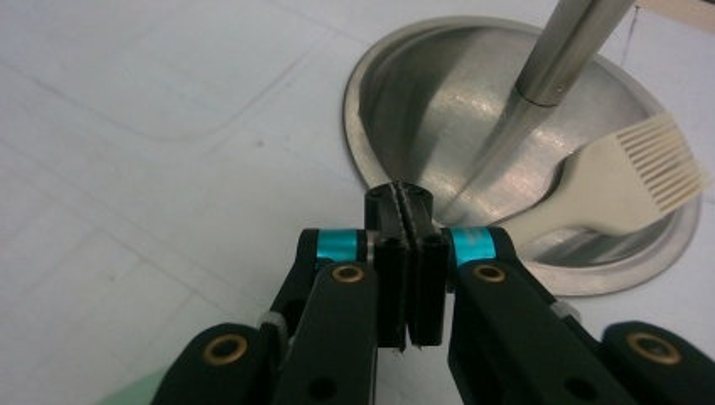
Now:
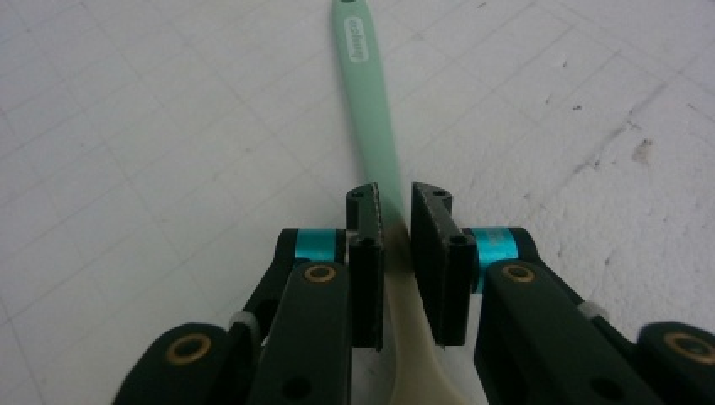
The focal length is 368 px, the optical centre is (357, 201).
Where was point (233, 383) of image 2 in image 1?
on the gripper
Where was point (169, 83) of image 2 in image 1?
out of view
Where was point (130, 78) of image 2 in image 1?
out of view
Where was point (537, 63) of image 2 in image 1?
out of view
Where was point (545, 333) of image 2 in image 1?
on the gripper
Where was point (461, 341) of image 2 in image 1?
on the gripper
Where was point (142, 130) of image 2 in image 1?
out of view
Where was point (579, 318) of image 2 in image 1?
on the gripper
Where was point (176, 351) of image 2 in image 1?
on the gripper
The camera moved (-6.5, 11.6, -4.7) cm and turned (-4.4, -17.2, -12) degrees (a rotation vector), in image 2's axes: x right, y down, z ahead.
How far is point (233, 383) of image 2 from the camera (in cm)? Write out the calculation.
Match in image 1: it moves with the camera, so can't triangulate
Depth by eye: about 5.3 cm
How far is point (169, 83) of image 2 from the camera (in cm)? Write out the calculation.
Match in image 1: out of view, so can't triangulate
Depth by eye: about 14.0 cm
